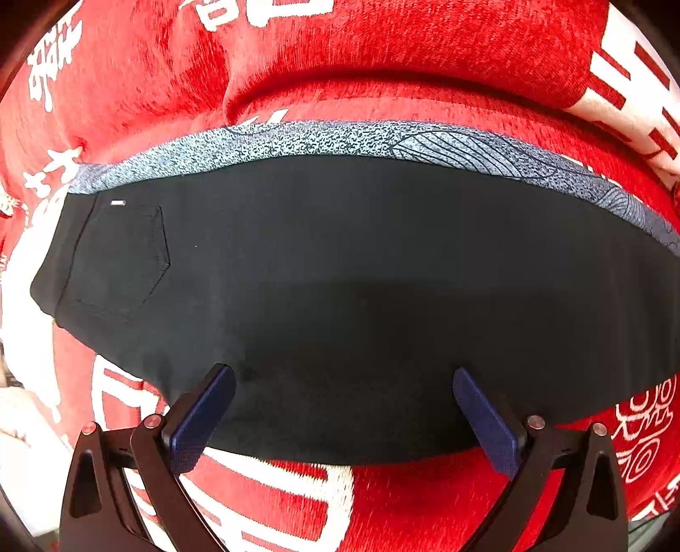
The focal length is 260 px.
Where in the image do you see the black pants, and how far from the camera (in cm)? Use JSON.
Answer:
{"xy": [340, 289], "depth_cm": 13.2}

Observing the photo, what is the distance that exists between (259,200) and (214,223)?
0.04 meters

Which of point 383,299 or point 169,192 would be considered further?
point 169,192

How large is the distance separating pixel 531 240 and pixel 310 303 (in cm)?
13.2

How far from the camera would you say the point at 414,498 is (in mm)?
104

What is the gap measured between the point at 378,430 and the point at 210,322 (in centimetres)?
10.9

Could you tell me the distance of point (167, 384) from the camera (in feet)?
0.44

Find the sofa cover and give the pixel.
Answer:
(383, 55)

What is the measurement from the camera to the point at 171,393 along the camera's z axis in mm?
131

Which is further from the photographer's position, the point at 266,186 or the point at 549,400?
the point at 266,186

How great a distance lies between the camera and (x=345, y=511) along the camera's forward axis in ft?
0.36

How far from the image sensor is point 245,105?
20.4 cm

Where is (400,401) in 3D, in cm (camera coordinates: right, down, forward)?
(2.8, 5.4, 11.5)

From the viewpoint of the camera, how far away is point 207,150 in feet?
0.52

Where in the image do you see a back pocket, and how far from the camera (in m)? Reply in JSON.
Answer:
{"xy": [121, 259], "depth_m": 0.161}

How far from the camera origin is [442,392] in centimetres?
11.3

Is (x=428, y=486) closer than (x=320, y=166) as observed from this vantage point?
Yes

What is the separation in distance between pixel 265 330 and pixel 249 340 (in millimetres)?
11

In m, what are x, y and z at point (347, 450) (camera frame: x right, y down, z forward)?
(0.002, 0.081, 0.112)

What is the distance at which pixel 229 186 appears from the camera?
15.9 cm
